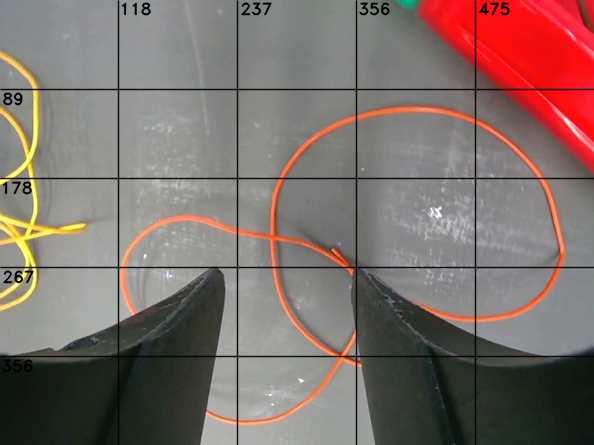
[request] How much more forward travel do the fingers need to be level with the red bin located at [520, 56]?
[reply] Approx. 0.039 m.
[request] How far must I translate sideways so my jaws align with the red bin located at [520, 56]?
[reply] It's 0.078 m to the right.
